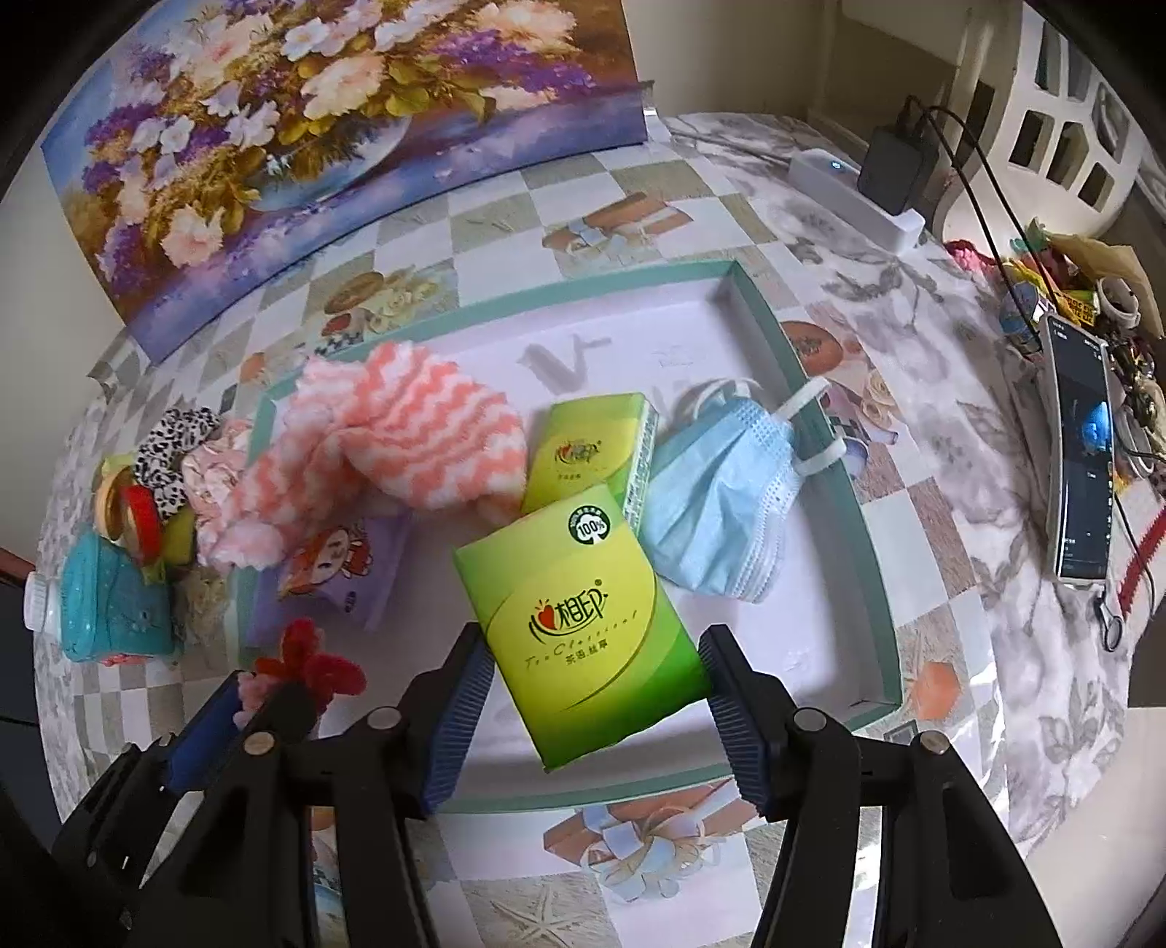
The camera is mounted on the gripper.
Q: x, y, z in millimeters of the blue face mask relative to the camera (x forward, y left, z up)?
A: (172, -51, 7)
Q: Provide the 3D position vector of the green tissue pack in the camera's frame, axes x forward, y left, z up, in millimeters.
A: (106, 2, -27)
